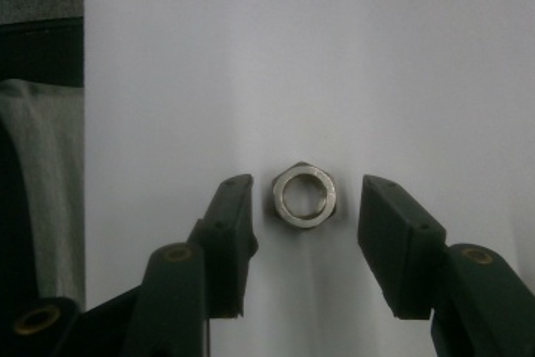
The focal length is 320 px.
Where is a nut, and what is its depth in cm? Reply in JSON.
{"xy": [302, 170], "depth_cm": 10.8}
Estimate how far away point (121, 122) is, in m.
0.12
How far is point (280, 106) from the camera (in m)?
0.12
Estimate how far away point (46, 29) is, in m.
0.27
